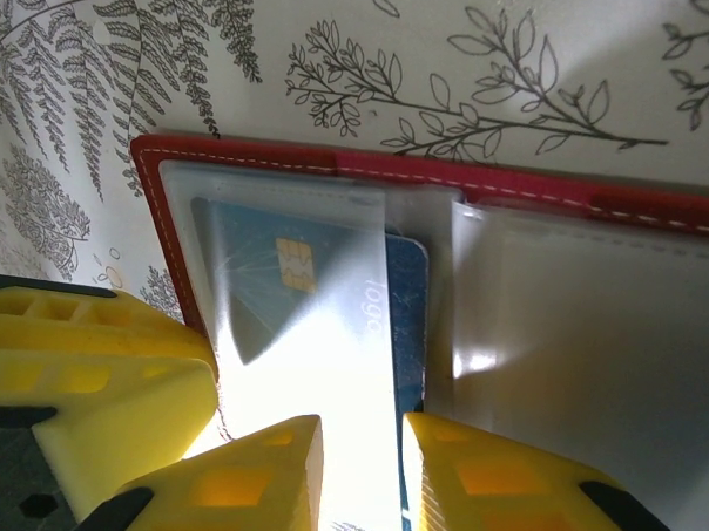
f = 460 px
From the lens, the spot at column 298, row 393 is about 5 in away.
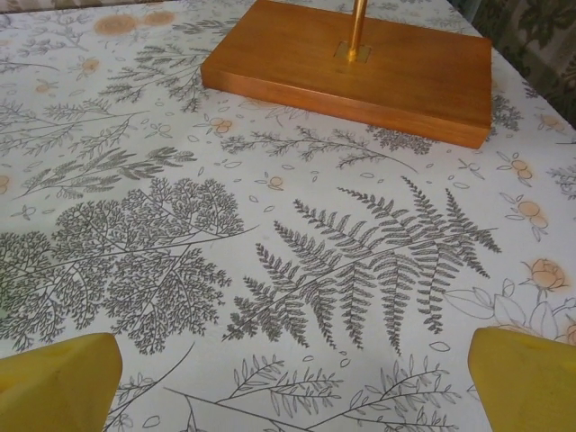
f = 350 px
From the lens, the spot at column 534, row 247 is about 8 in away.
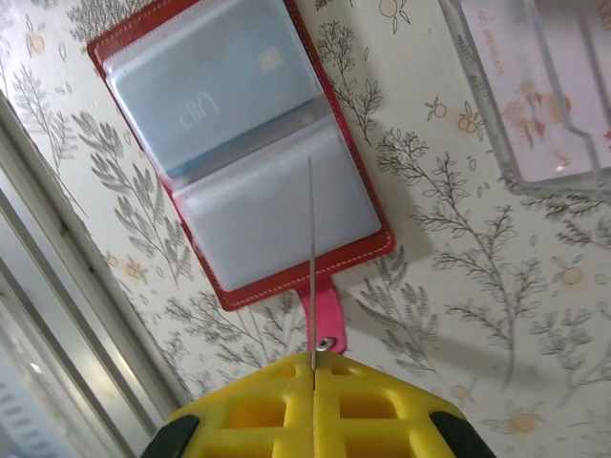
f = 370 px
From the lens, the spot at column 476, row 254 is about 8 in away.
